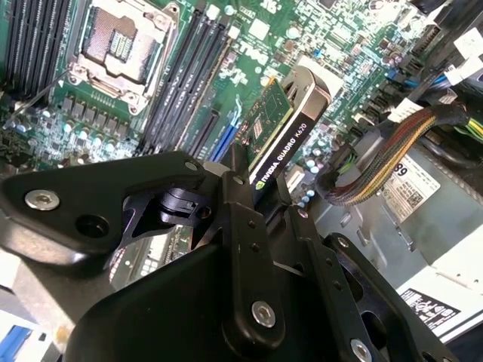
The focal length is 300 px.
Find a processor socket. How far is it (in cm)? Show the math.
Position in the image: (128, 38)
Endpoints: (82, 35), (165, 62)
Span in the image = √((165 - 82)² + (62 - 35)²) = 87 px
Actual span ≈ 7.0 cm
Depth = focal length × actual span / span in the image = 300 × 7.0 / 87 = 24.1 cm
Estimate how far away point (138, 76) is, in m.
0.259
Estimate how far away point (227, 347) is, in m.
0.061
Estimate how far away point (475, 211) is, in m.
0.176
